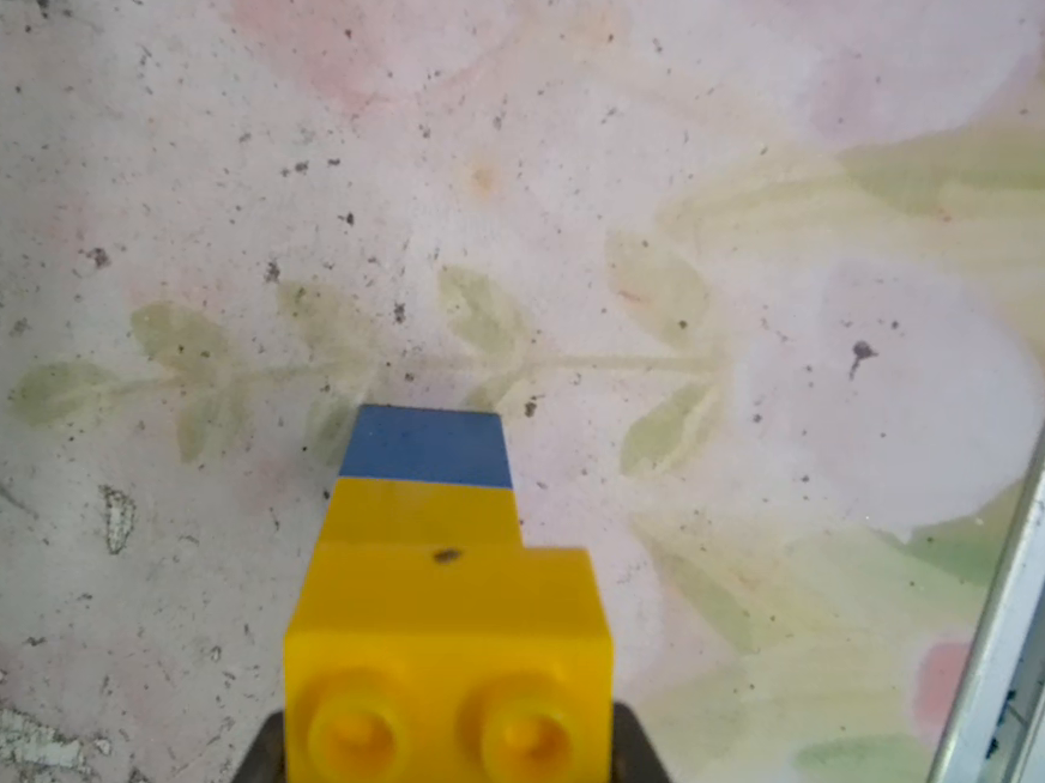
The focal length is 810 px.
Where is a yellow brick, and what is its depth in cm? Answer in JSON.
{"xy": [451, 653], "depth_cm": 7.6}
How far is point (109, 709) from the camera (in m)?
0.20
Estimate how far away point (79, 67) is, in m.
0.17
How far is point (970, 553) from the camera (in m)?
0.19
